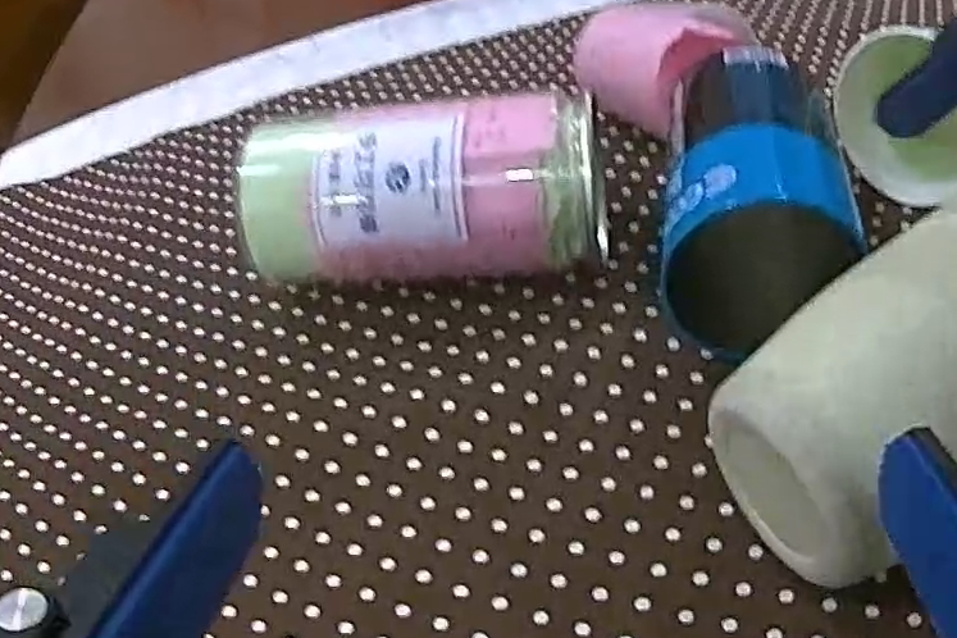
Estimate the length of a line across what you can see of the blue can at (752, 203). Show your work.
True size ≈ 6.0 cm
Edge pixels: (662, 203), (855, 203)
Size in pixels = 855 − 662 = 193 px
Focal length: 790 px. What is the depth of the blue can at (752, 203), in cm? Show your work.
Depth = focal length × true size ÷ size in pixels = 790 × 6.0 ÷ 193 = 24.6 cm
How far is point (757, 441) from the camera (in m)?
0.177
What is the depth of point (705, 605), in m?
0.192
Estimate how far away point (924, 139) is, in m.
0.319
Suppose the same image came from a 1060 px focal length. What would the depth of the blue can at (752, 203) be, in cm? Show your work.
Depth = focal length × true size ÷ size in pixels = 1060 × 6.0 ÷ 193 = 33.0 cm
